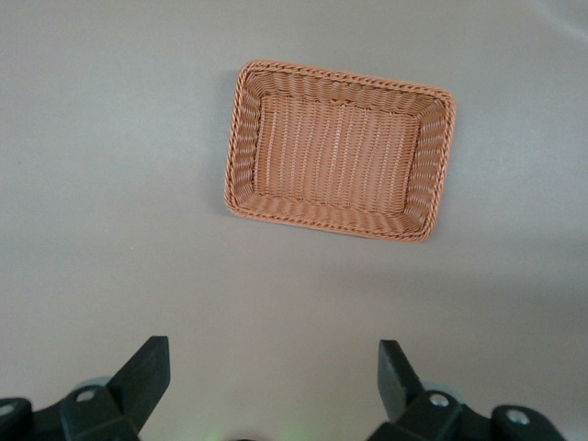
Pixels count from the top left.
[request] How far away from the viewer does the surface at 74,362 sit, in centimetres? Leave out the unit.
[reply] 67.6
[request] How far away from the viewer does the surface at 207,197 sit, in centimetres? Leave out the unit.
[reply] 63.4
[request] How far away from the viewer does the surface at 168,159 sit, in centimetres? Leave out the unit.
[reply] 62.5
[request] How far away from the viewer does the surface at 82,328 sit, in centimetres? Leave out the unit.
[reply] 66.7
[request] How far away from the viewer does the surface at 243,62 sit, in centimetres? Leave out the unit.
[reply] 60.2
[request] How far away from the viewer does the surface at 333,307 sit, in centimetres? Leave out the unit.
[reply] 65.8
